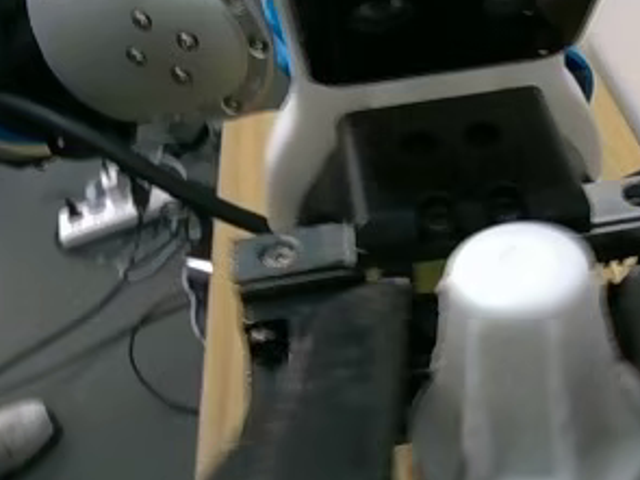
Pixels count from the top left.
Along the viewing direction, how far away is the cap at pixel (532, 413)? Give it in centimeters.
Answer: Around 8.2 centimeters.
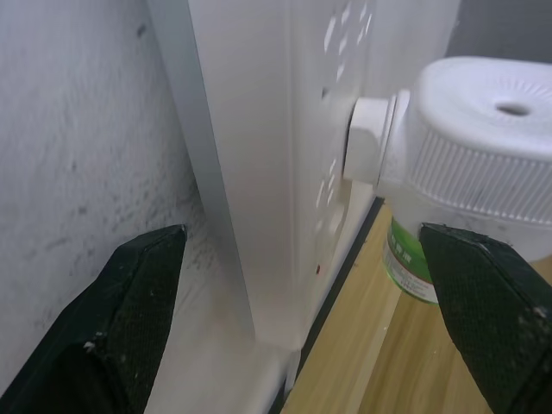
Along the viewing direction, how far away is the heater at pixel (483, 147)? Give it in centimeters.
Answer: Around 8.4 centimeters.
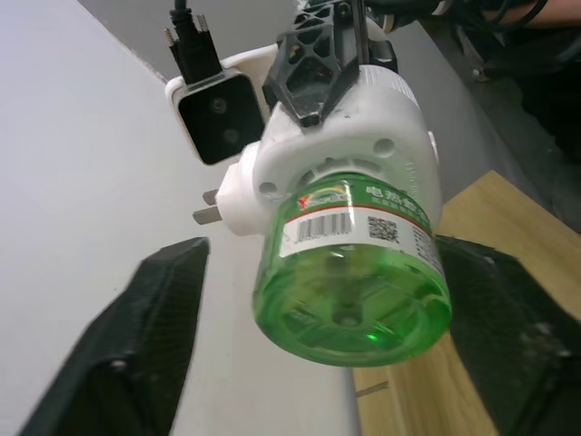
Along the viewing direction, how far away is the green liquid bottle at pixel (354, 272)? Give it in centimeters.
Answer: Around 7.3 centimeters.
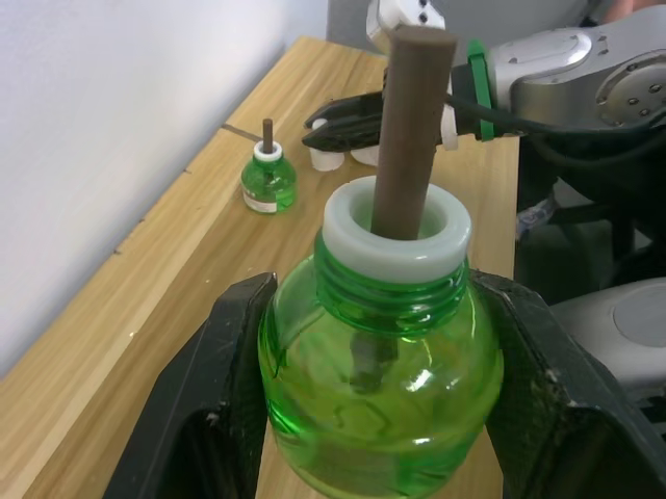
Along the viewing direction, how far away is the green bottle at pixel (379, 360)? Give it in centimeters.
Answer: Around 6.3 centimeters.
